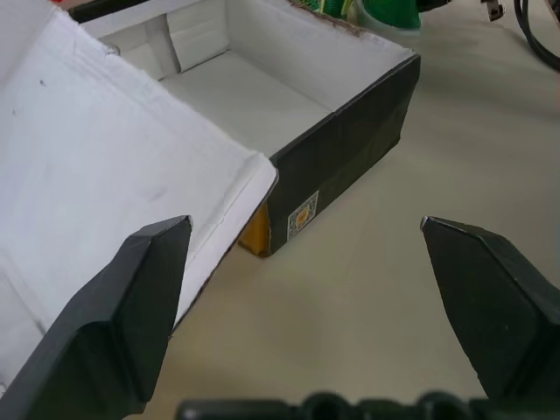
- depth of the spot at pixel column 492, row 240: 3.0 inches
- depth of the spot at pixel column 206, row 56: 10.9 inches
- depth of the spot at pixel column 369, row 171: 9.0 inches
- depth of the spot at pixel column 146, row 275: 2.8 inches
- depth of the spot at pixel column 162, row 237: 3.1 inches
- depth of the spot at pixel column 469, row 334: 3.1 inches
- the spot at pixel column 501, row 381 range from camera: 2.7 inches
